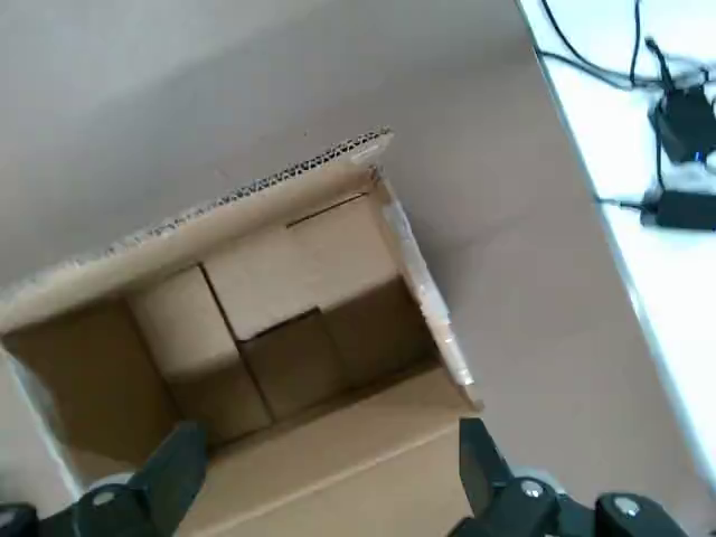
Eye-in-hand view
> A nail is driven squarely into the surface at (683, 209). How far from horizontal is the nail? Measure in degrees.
84
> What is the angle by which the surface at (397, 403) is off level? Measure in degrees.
89
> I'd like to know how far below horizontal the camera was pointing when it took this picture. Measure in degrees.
85
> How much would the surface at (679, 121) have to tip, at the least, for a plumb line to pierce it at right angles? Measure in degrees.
12
